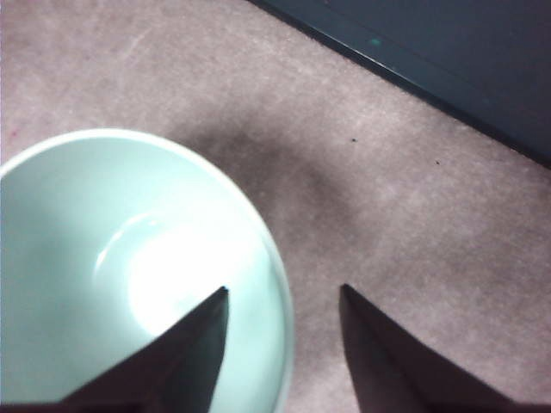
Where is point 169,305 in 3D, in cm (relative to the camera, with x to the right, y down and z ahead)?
(-4.9, 4.3, 16.7)

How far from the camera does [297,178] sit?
0.165 meters

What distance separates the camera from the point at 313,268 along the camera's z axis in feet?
0.531

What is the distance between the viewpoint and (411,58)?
0.154 metres

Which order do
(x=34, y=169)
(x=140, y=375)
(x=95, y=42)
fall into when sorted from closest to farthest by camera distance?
1. (x=140, y=375)
2. (x=34, y=169)
3. (x=95, y=42)

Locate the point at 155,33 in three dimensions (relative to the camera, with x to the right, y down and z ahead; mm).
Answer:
(-58, -78, 178)

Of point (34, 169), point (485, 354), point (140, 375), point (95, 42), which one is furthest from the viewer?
point (95, 42)

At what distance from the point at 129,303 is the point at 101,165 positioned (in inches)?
2.61

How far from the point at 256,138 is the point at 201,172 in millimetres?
49

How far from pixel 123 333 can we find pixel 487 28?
0.634 ft

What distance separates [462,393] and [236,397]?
0.086 metres

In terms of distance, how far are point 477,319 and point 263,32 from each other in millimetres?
147

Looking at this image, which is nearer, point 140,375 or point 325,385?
point 140,375

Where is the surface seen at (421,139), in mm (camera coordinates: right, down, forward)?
(56, -26, 157)

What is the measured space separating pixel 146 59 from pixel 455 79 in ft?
0.436

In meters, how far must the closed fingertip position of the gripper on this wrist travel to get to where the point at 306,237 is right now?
0.044

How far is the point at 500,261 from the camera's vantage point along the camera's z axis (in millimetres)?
150

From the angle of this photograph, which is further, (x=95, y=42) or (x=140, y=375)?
(x=95, y=42)

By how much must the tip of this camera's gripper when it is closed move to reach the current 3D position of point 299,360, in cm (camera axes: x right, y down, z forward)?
(0.6, 3.5, 3.8)

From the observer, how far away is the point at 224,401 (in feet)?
0.449

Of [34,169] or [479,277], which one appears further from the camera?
[479,277]

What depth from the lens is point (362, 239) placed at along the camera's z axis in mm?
159

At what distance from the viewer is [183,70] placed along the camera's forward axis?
6.90 inches

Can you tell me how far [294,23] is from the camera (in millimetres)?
165

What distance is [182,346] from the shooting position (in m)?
0.085

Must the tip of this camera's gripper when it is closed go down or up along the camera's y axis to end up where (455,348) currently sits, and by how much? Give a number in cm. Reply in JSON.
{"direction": "down", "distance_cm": 2.6}

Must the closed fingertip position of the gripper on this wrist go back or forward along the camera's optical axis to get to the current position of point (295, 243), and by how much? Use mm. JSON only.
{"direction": "forward", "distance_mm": 40}
